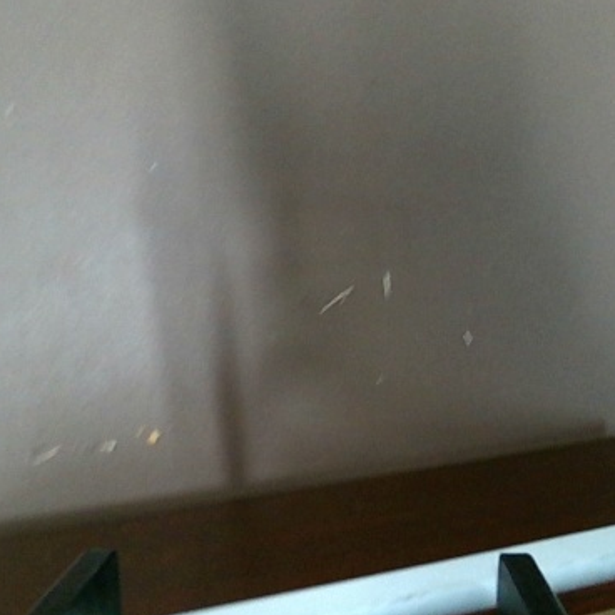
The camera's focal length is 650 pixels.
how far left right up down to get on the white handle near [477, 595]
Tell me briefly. You'd go 42 mm right and 4 mm down.
